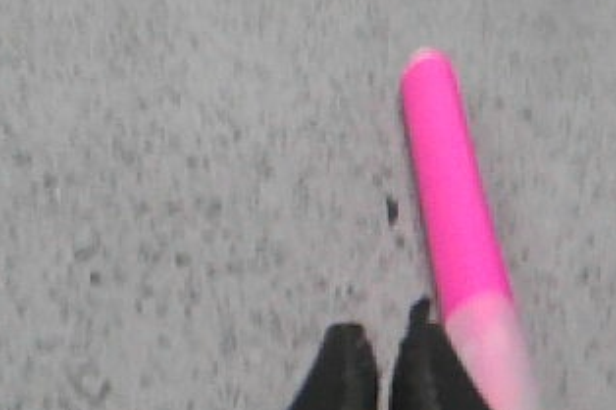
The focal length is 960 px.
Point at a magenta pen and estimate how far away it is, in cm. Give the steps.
Position in the image: (469, 269)
Edges: (435, 274), (501, 256)
Size in the image = √((501 − 435)² + (274 − 256)²) = 68 px
Actual size ≈ 1.5 cm
Depth = focal length × actual size ÷ size in the image = 960 × 1.5 ÷ 68 = 21.2 cm
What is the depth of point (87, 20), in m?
0.279
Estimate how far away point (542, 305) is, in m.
0.211
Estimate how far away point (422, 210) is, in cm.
22.6
